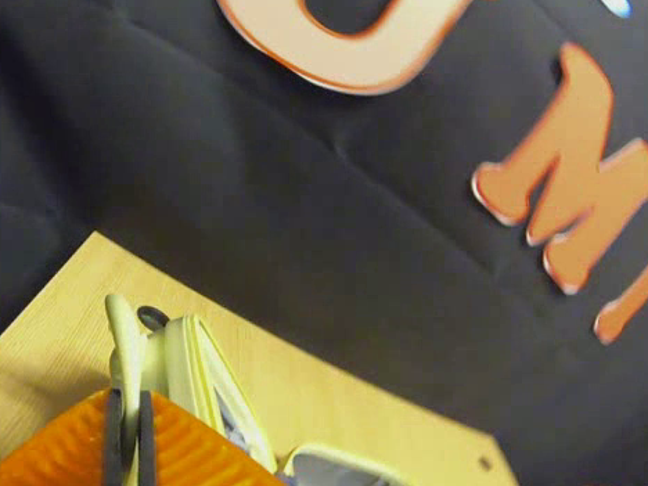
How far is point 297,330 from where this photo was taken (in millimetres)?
720

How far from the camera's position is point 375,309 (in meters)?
0.71

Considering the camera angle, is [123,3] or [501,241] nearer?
[123,3]

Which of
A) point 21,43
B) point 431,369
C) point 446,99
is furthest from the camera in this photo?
point 431,369

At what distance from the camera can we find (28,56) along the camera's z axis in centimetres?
42.7

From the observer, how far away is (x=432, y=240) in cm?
66.1

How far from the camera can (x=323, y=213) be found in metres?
0.64

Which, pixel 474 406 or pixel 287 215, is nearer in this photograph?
pixel 287 215

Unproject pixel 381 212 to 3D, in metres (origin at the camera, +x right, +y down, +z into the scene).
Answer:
(0.085, -0.047, 0.644)

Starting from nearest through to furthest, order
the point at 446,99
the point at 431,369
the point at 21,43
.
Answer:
the point at 21,43
the point at 446,99
the point at 431,369

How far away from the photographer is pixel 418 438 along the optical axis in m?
0.77

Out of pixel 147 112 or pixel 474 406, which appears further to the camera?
pixel 474 406

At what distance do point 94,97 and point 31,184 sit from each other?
0.19 metres

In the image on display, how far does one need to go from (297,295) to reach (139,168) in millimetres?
325

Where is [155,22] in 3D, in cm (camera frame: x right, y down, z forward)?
(-18.4, -30.8, 45.3)

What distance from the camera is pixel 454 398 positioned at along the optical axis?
0.85 m

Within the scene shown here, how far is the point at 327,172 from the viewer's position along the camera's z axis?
609 mm

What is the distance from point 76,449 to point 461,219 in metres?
0.63

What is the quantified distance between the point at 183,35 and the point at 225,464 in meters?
0.53

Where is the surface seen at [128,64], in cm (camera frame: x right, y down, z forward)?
(-22.9, -25.6, 47.0)

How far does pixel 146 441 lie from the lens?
0.327 feet

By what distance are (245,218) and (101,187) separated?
21.5cm

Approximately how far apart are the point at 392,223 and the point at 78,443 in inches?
23.07
